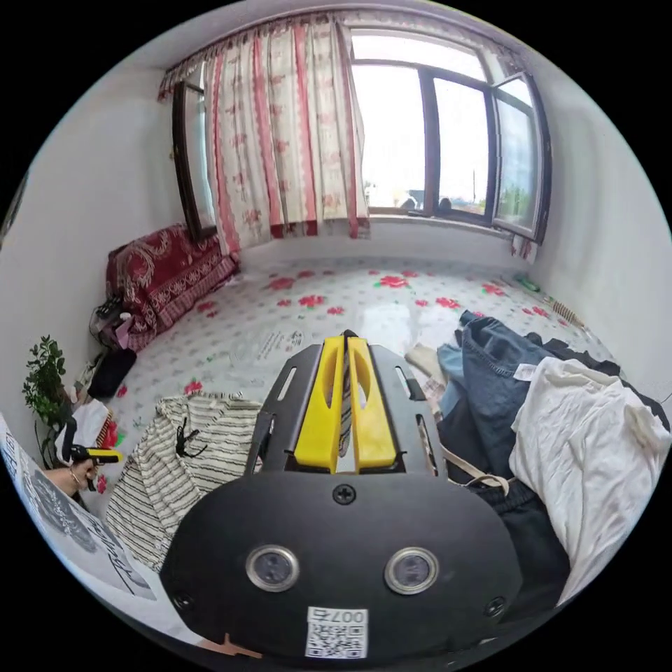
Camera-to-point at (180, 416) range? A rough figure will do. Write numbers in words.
six hundred eighteen millimetres
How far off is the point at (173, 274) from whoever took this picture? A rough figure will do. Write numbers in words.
one thousand one hundred ninety-seven millimetres
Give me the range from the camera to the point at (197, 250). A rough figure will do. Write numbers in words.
one thousand three hundred seventy-nine millimetres
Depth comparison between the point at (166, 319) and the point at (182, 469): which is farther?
the point at (166, 319)
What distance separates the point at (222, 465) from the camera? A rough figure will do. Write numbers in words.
four hundred ninety-five millimetres
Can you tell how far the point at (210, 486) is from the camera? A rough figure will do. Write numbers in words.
four hundred thirty-eight millimetres
